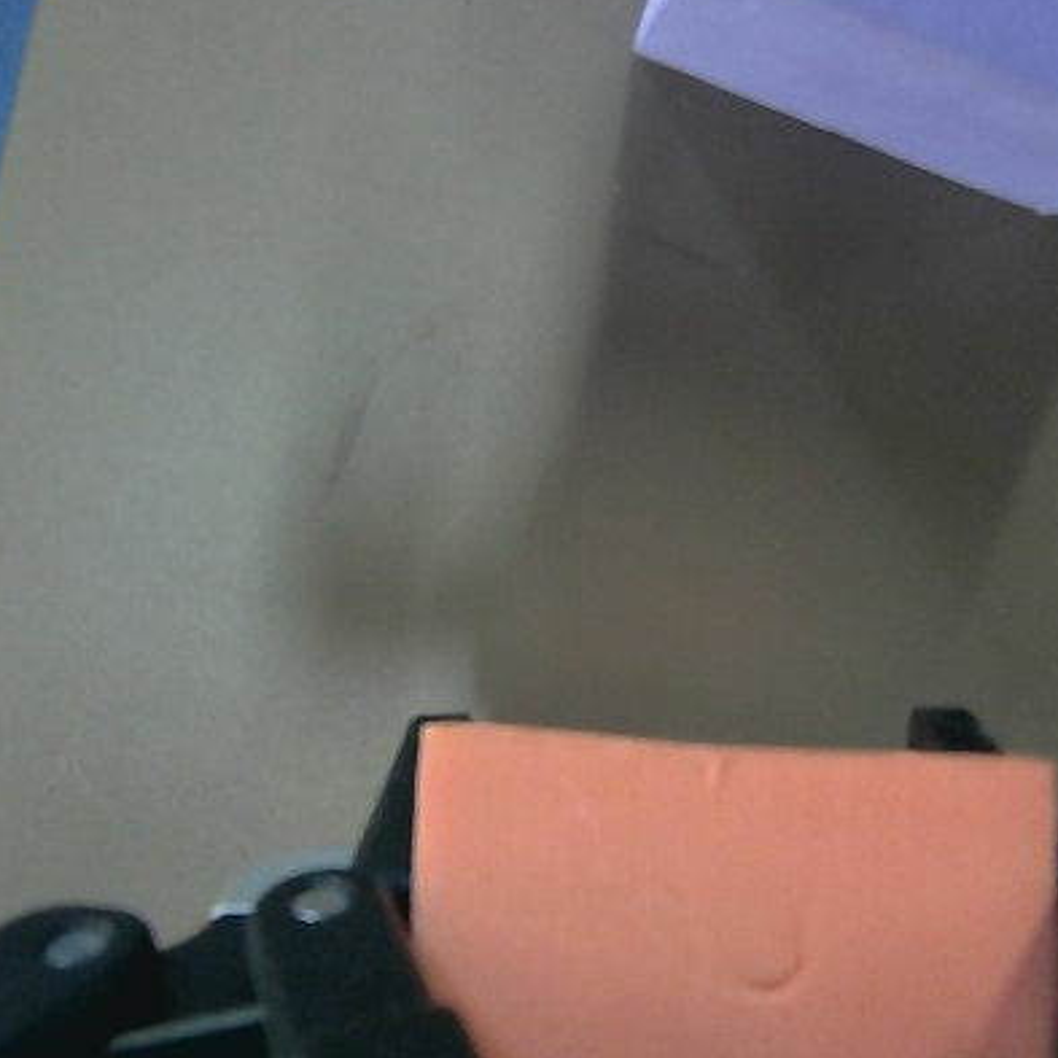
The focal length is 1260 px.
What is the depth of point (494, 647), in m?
0.185
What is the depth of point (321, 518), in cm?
18.2
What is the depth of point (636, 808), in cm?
11.9
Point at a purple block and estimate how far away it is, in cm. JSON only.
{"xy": [1056, 20], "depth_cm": 11.6}
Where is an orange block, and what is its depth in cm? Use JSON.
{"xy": [674, 935], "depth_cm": 11.7}
